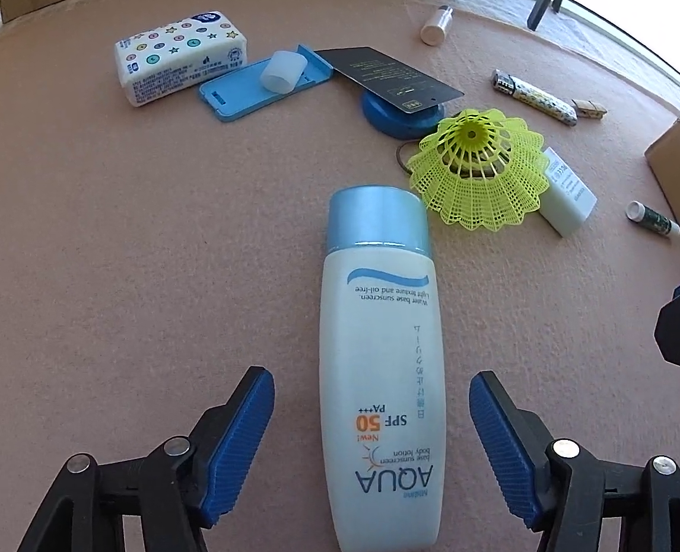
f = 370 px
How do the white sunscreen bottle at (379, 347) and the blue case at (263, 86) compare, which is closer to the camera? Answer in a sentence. Of the blue case at (263, 86) and the white sunscreen bottle at (379, 347), the one nearer the lens is the white sunscreen bottle.
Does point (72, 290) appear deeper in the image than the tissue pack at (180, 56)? no
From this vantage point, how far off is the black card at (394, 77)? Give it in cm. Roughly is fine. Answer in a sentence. In camera coordinates, the black card at (394, 77) has a depth of 24 cm.
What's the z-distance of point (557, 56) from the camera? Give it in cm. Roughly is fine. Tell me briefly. Along the camera's viewing axis, point (557, 56) is 37 cm out.
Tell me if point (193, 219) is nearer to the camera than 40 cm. yes
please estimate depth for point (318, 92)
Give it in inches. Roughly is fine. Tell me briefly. The camera sees point (318, 92) at a depth of 10 in.
